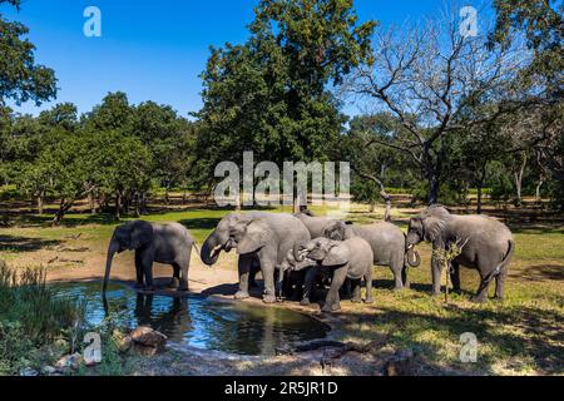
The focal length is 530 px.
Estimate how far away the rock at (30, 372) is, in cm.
832.8
